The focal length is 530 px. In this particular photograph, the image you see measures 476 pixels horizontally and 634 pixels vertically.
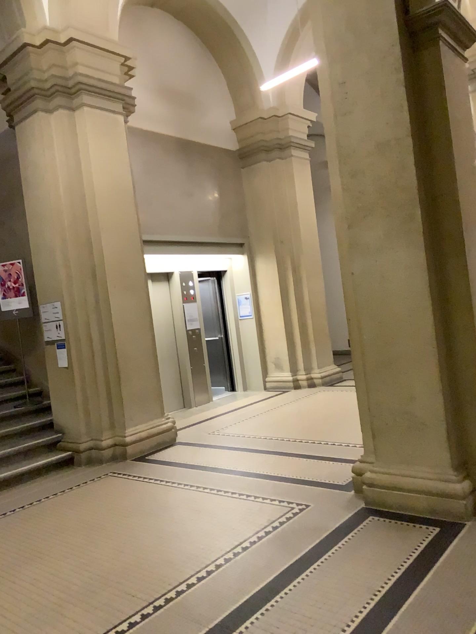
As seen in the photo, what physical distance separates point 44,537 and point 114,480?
45.2 inches

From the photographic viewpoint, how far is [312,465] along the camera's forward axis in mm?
4598

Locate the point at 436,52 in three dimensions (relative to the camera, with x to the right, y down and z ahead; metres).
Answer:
(1.33, -1.73, 3.52)

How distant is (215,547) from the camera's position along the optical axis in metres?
3.25

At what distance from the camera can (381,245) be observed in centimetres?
354

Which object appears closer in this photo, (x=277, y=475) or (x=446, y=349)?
(x=446, y=349)

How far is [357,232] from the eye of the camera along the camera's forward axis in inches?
144

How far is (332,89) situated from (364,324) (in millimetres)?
1673

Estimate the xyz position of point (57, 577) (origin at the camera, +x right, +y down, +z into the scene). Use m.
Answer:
(-1.06, 1.58, 3.12)

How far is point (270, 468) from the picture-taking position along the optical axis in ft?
15.2

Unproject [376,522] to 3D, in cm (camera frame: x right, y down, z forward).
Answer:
(89, 136, 335)

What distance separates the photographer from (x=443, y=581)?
259 cm

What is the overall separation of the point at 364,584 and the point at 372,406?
132cm

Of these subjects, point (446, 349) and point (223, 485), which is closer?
point (446, 349)

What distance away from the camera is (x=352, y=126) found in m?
3.60

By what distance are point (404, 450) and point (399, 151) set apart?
198 centimetres

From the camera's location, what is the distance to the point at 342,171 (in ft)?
12.1

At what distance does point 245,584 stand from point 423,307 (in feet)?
6.48

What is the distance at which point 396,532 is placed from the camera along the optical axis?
125 inches

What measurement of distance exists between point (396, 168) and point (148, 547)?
292 centimetres
